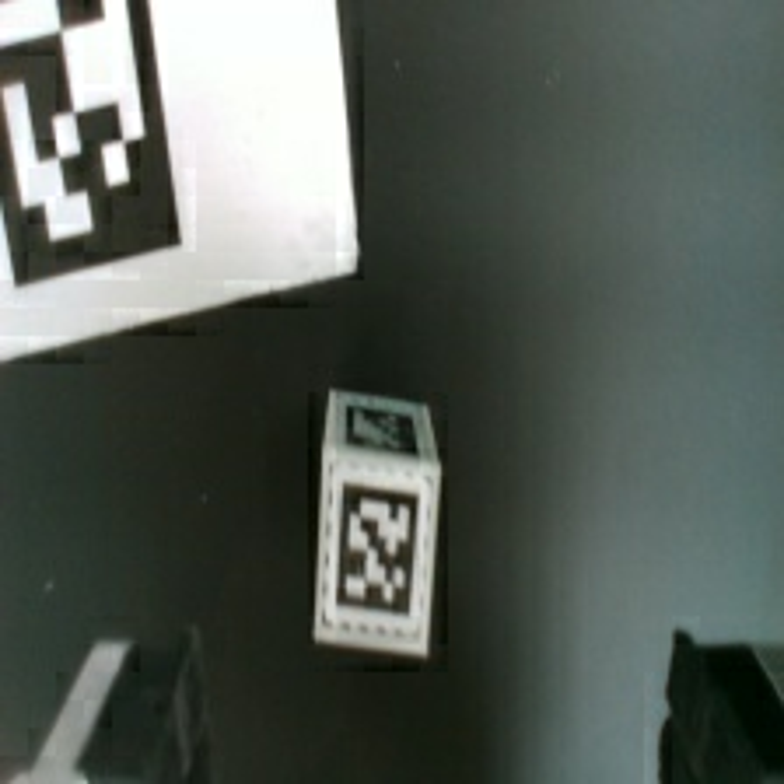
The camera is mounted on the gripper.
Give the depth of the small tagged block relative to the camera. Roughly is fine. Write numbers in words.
fourteen centimetres

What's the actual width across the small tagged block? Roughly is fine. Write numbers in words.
three centimetres

